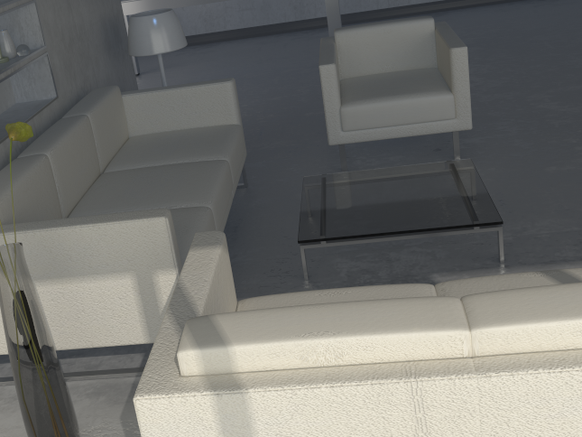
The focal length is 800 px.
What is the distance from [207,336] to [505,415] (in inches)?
22.9

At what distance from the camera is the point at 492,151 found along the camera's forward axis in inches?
171

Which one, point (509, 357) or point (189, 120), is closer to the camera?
point (509, 357)

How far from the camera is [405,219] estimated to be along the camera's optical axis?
3.18 metres

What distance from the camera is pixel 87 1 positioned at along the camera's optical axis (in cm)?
442

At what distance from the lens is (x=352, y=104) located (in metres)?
4.19

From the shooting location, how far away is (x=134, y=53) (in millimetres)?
4469

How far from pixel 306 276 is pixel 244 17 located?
5981 millimetres

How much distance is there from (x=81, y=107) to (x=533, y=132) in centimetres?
247

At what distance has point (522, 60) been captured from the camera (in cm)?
606

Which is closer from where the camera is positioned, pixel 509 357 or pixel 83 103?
pixel 509 357

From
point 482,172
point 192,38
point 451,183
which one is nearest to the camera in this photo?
point 451,183

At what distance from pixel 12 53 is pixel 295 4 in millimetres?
5438

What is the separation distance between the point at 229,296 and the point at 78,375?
0.83m

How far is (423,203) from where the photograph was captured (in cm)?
331

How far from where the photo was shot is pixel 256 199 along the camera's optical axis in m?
4.13

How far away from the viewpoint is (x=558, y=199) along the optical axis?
12.0 feet

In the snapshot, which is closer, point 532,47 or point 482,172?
point 482,172

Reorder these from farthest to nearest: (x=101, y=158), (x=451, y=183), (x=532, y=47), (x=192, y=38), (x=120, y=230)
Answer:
(x=192, y=38) > (x=532, y=47) > (x=101, y=158) > (x=451, y=183) > (x=120, y=230)

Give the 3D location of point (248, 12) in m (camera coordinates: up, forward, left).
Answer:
(2.25, 8.63, 0.46)

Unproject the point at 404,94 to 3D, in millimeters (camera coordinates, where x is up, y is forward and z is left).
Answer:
(646, 4180, -588)

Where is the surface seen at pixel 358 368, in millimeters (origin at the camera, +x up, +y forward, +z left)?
(-287, 1565, -128)

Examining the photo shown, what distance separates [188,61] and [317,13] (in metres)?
1.61
